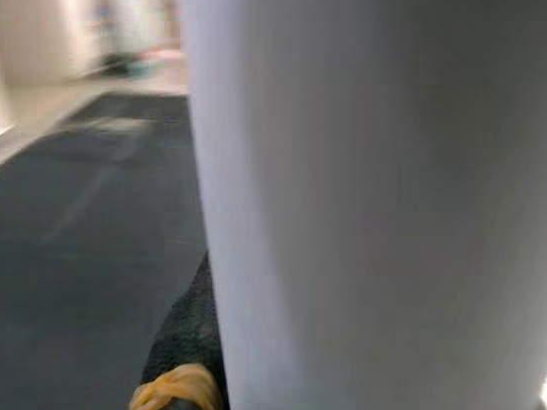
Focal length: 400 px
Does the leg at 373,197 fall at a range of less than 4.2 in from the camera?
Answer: yes
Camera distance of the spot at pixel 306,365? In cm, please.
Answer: approx. 6.1 cm
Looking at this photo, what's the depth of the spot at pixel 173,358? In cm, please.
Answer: approx. 6.5 cm
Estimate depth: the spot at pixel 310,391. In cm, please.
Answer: approx. 6.3 cm
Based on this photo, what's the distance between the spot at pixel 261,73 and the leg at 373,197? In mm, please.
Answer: approx. 19 mm
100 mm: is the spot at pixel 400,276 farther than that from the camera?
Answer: no
